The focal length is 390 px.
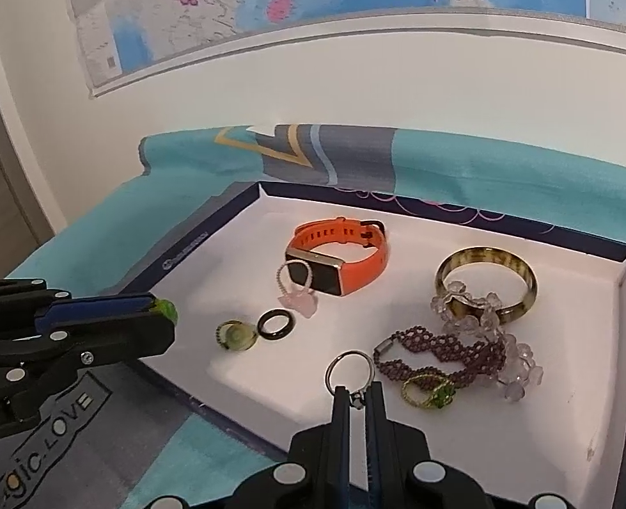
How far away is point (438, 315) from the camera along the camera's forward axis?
0.680 feet

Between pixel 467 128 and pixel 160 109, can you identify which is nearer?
pixel 467 128

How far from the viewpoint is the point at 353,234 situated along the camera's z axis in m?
0.275

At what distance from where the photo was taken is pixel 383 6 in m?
0.284

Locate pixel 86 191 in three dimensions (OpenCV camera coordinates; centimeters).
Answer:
(-62.6, -18.9, 94.3)

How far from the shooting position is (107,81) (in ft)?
1.939

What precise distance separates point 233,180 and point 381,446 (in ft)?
1.343

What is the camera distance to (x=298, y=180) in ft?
1.403

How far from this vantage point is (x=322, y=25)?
0.327 m

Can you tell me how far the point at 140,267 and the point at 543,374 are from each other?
0.317 m

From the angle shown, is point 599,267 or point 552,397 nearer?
point 552,397

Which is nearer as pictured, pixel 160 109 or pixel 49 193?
pixel 160 109

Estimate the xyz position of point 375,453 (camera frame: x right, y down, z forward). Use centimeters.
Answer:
(1.4, 4.6, 8.2)

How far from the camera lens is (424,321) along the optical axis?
208 mm

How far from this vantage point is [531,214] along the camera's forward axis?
0.928ft

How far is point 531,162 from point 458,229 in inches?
3.83

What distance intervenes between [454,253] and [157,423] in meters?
0.211
